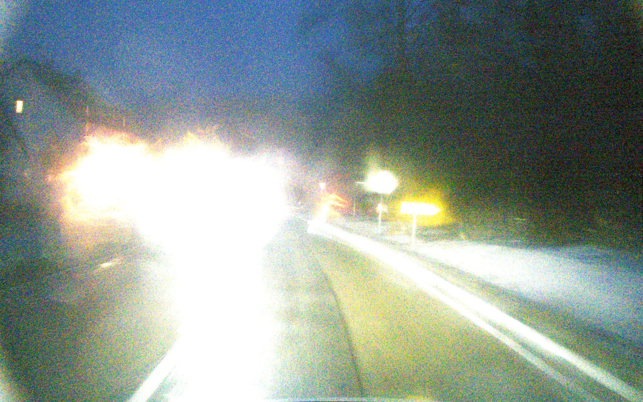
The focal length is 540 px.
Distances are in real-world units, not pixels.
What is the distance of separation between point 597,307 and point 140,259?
1079 centimetres

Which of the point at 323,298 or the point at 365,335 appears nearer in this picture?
the point at 365,335

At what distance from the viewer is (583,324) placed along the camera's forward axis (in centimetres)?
668

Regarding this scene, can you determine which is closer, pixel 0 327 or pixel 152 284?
pixel 0 327

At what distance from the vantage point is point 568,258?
418 inches

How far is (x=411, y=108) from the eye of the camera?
1021 inches

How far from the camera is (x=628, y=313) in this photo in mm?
7022

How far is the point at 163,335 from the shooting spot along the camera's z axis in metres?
6.28

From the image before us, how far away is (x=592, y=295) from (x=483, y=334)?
2.59 meters

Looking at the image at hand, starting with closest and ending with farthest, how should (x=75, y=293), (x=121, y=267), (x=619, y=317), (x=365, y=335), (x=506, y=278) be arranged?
1. (x=365, y=335)
2. (x=619, y=317)
3. (x=75, y=293)
4. (x=506, y=278)
5. (x=121, y=267)

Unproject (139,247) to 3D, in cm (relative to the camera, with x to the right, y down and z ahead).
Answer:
(-597, 150, 1726)

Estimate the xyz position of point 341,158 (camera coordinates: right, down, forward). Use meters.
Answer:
(0.65, -1.65, 23.68)

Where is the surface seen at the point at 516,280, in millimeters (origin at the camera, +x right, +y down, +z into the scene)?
(3605, 1509, 10290)

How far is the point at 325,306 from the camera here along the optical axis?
25.9 ft

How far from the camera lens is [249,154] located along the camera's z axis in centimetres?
7650

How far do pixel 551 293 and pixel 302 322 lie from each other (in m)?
4.42

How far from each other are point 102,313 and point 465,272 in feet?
23.9

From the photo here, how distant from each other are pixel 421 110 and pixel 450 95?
1569mm

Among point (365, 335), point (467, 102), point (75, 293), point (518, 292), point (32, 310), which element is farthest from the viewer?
point (467, 102)

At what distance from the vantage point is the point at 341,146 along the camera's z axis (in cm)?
2347

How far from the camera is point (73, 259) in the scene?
12.6 meters

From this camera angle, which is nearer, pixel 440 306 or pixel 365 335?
pixel 365 335

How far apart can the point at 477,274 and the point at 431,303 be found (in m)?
3.95
